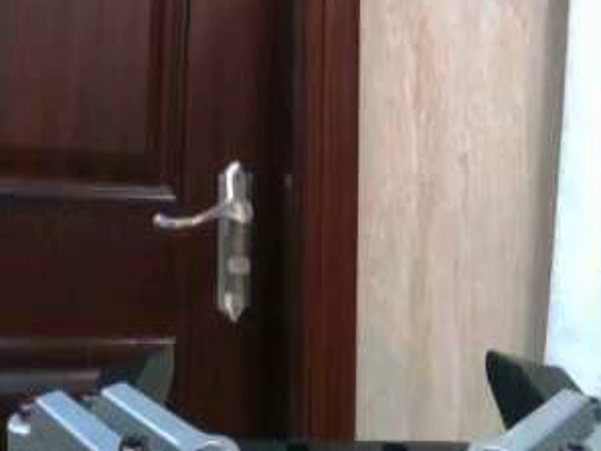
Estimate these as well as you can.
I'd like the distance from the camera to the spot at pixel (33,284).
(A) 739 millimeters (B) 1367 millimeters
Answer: A
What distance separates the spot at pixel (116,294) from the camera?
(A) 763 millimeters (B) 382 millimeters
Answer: A
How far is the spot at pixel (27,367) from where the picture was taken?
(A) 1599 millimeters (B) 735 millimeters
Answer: B
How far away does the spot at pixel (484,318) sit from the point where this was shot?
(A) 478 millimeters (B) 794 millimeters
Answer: B
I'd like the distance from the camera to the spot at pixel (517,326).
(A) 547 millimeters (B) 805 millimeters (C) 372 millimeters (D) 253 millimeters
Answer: B
